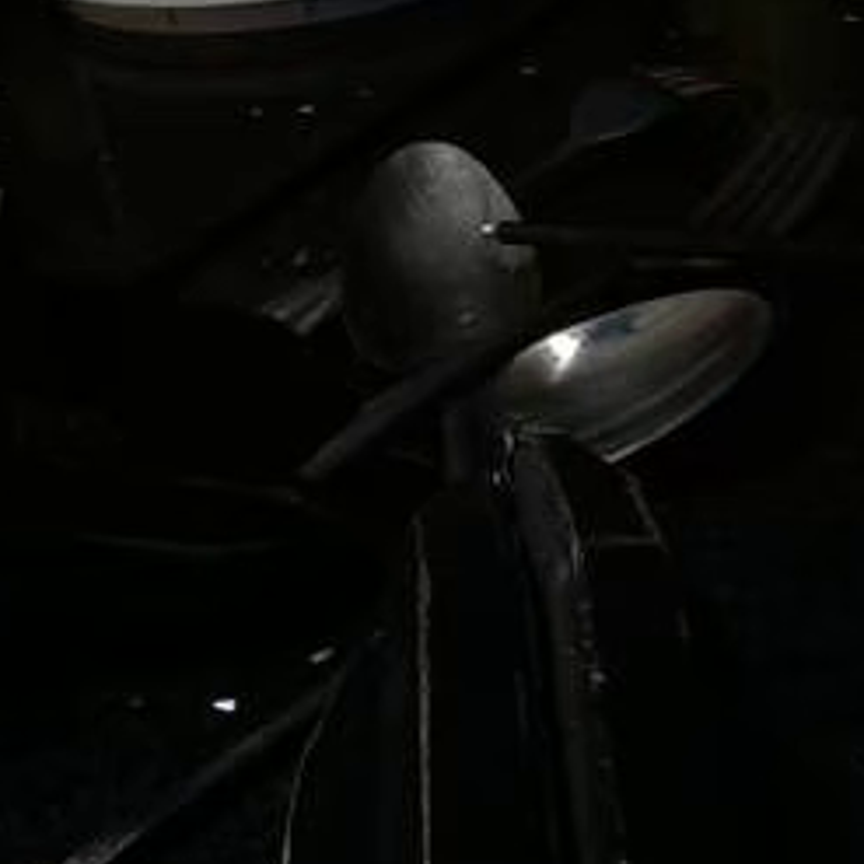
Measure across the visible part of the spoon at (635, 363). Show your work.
True span ≈ 2.4 cm
Edge pixels: (608, 313), (674, 433)
Span in pixels = √((674 - 608)² + (433 - 313)²) = 137 px
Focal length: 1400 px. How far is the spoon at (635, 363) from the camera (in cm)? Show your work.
Depth = focal length × true span / span in pixels = 1400 × 2.4 / 137 = 24.5 cm
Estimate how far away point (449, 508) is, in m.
0.091
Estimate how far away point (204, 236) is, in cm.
35.2
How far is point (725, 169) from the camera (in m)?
0.334
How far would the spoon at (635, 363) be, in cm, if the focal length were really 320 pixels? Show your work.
Depth = focal length × true span / span in pixels = 320 × 2.4 / 137 = 5.6 cm
